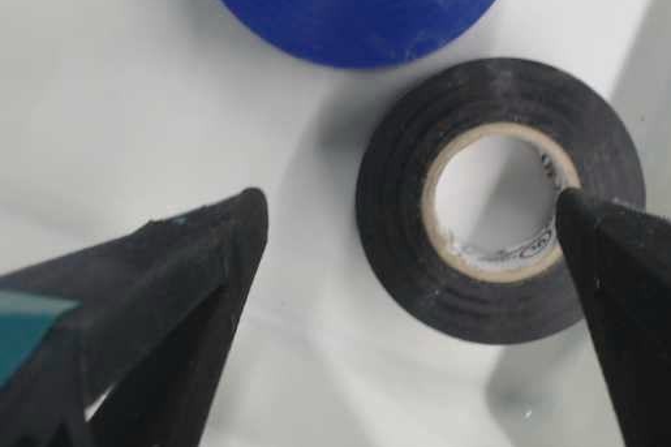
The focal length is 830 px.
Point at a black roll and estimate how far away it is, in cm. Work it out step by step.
Position in the image: (390, 198)
Edge pixels: (421, 320), (564, 70)
Size in pixels = √((564 - 421)² + (320 - 70)²) = 288 px
True size ≈ 6.5 cm
Distance = focal length × true size / size in pixels = 830 × 6.5 / 288 = 18.7 cm
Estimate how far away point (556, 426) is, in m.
0.202
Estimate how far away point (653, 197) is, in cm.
20.5
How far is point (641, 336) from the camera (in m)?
0.134
